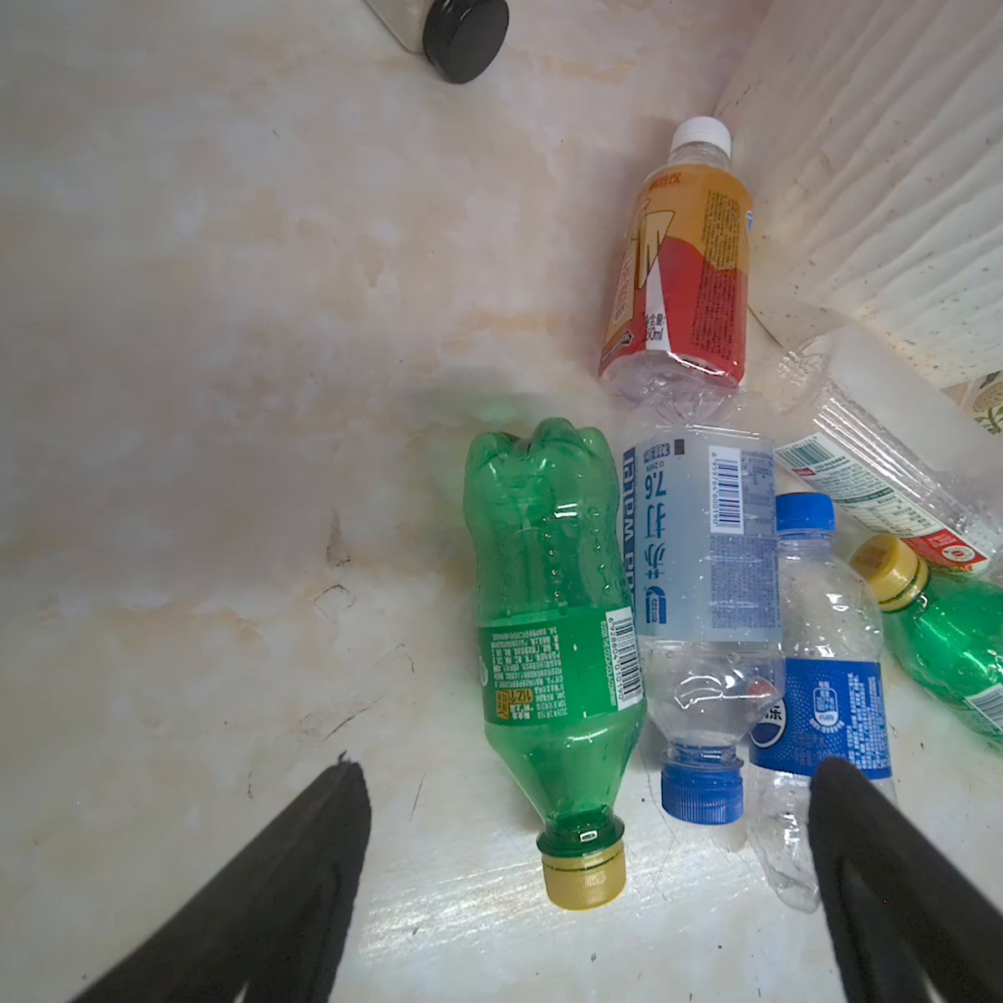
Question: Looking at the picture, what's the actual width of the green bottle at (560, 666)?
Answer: 5.4 cm

